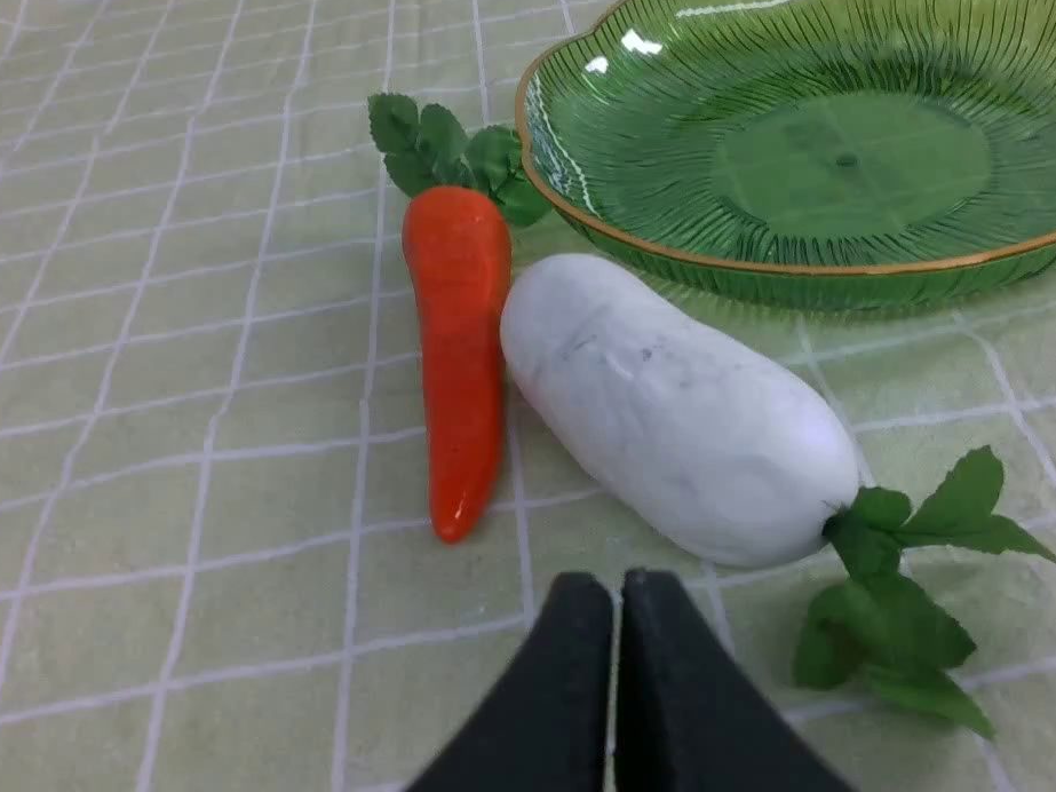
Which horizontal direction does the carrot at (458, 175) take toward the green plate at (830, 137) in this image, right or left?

right

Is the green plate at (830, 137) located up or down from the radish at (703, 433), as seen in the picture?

up

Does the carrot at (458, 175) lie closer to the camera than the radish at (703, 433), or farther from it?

farther

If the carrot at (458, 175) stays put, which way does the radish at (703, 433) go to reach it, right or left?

left

